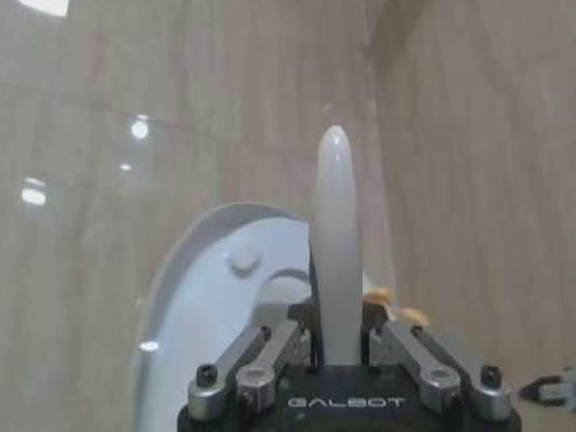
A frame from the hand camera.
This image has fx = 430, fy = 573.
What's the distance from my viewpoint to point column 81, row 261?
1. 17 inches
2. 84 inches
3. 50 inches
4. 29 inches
4
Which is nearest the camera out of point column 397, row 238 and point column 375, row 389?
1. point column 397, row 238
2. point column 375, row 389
2
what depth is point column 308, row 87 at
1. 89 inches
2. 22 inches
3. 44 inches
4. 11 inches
3
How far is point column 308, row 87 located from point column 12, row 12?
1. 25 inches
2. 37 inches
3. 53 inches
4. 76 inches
1
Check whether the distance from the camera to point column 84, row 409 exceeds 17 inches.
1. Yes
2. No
1
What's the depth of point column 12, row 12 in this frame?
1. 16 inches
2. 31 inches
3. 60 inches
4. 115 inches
2
